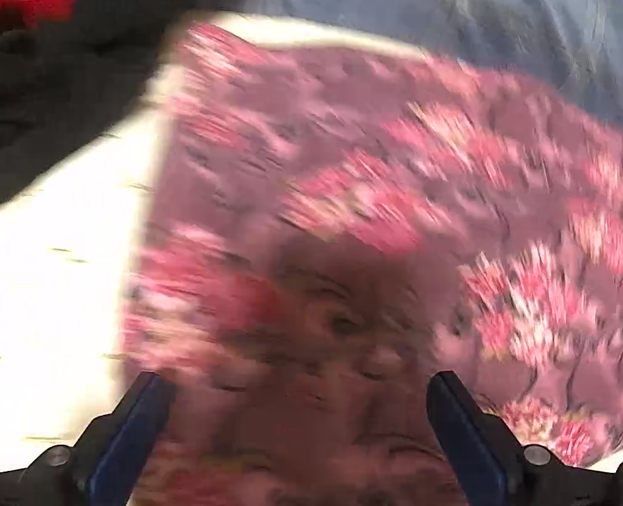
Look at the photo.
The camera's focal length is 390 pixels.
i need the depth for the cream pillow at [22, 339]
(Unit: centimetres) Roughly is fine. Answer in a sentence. The camera is separated from the cream pillow at [22, 339] by 13 cm.
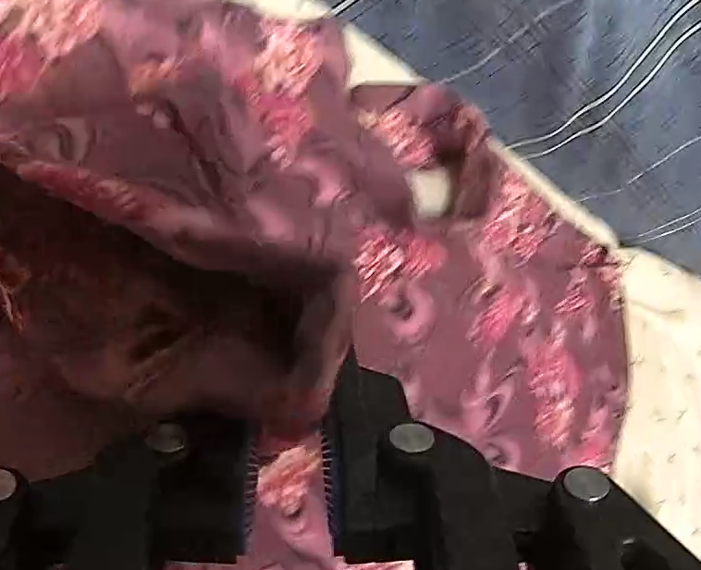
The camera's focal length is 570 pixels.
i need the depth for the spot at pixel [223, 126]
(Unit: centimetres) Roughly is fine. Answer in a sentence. The camera is separated from the spot at pixel [223, 126] by 17 cm.
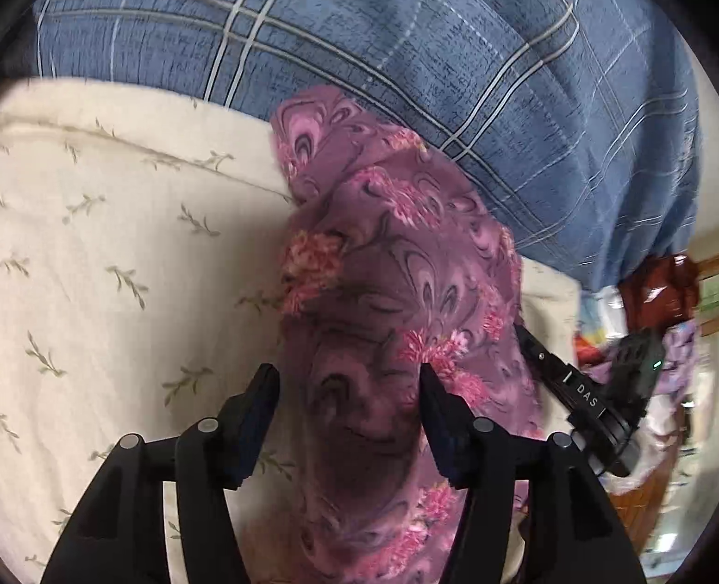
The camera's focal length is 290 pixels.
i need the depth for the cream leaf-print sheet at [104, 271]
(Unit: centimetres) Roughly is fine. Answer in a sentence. The camera is separated from the cream leaf-print sheet at [104, 271] by 10 cm.
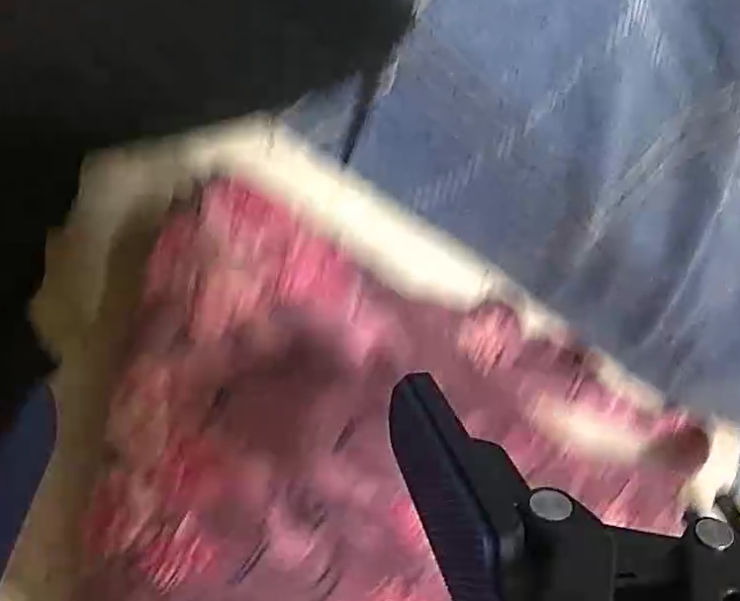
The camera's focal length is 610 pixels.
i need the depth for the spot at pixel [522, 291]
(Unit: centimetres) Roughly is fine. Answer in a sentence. The camera is separated from the spot at pixel [522, 291] by 34 cm.
